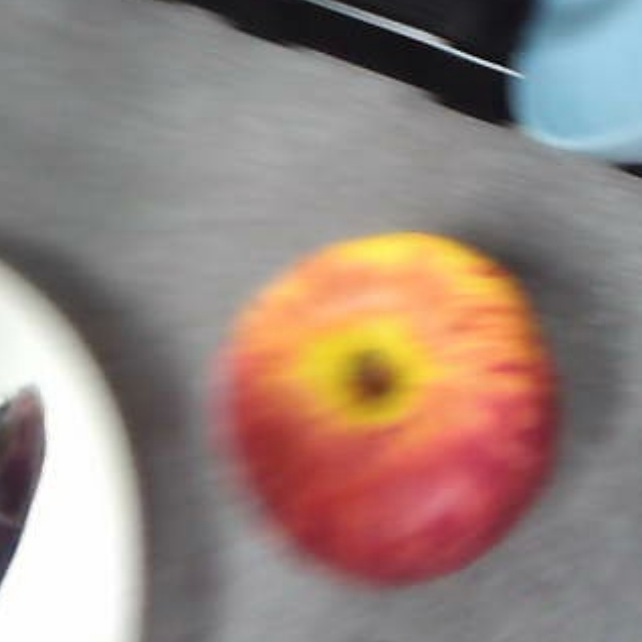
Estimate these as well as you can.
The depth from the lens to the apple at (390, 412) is 16.8 centimetres.
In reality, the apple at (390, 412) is 6.3 centimetres wide.
